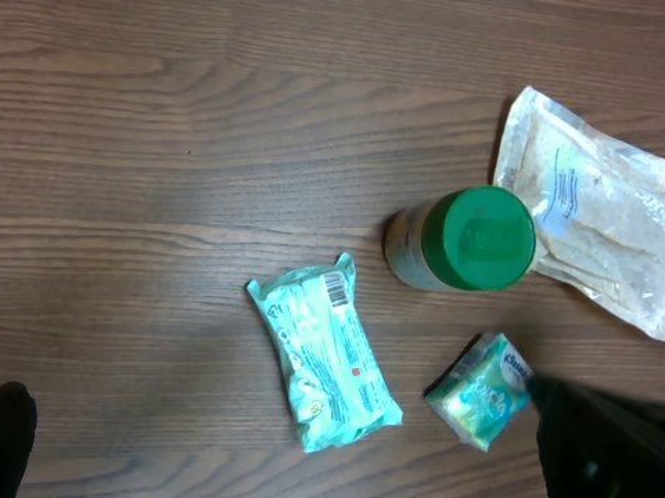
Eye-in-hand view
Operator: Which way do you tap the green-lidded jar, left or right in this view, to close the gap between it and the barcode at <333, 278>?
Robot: left
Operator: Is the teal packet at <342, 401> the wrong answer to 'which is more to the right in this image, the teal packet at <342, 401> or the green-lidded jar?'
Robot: yes
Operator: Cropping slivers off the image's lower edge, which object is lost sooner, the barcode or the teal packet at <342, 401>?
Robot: the teal packet
